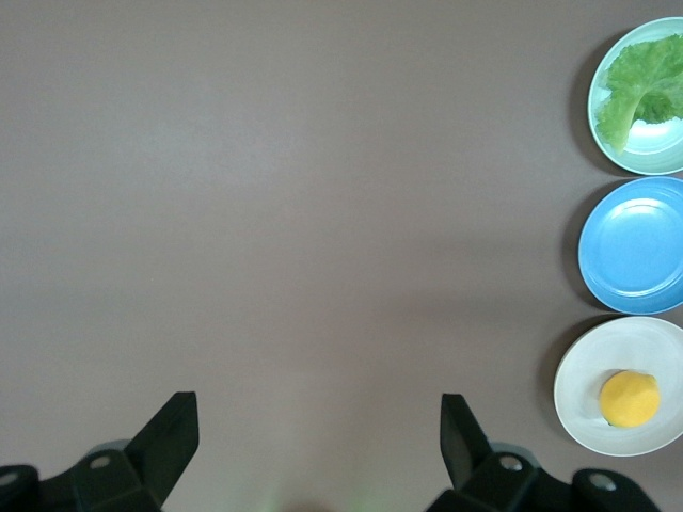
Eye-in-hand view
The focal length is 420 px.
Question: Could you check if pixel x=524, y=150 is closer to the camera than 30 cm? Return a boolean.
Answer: False

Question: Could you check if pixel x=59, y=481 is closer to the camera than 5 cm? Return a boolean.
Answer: False

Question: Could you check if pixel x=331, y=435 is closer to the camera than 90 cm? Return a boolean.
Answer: True

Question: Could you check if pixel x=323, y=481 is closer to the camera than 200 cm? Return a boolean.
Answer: True

